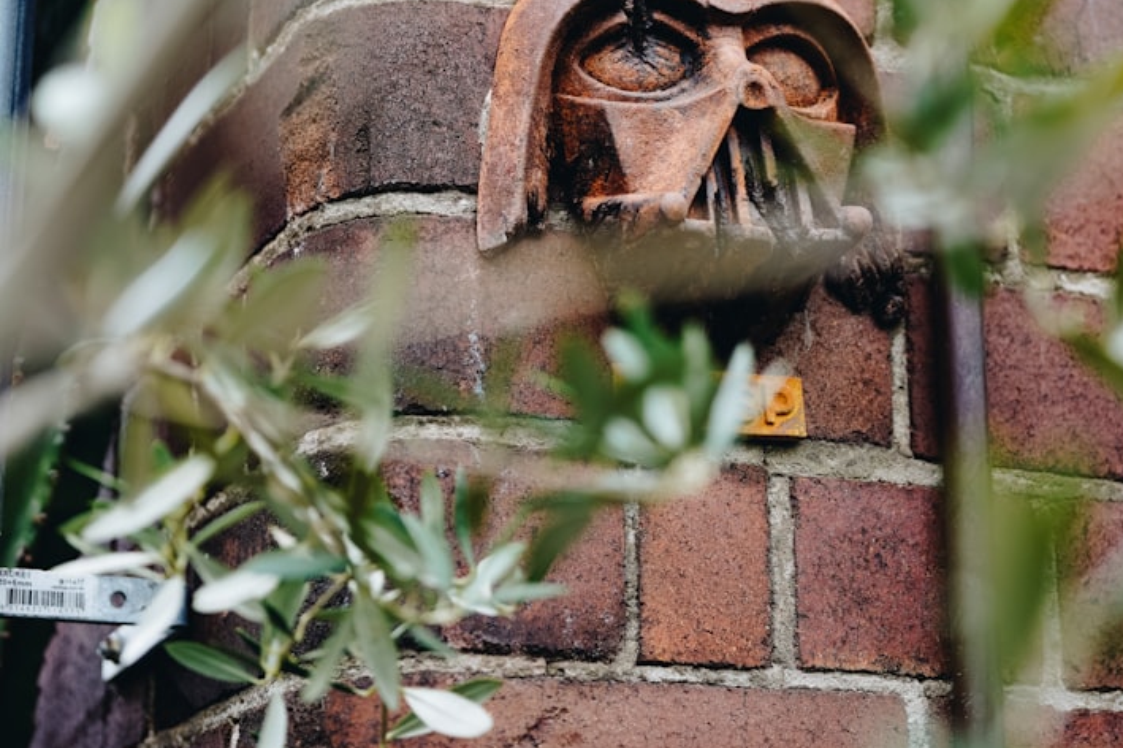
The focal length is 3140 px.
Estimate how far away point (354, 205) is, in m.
1.327
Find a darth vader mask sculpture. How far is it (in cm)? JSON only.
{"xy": [678, 84], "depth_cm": 131.9}
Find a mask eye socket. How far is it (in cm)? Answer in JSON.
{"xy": [640, 62], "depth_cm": 132.3}
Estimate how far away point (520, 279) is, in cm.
131.6
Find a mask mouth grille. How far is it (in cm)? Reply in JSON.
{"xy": [759, 187], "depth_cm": 130.7}
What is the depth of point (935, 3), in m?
0.885
